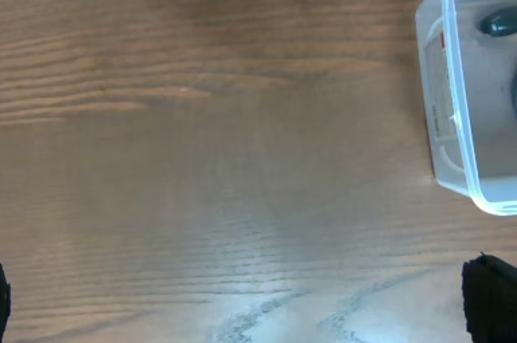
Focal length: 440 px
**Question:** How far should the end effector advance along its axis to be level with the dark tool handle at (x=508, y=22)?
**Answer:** ~30.2 centimeters

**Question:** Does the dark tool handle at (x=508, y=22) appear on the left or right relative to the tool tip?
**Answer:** right

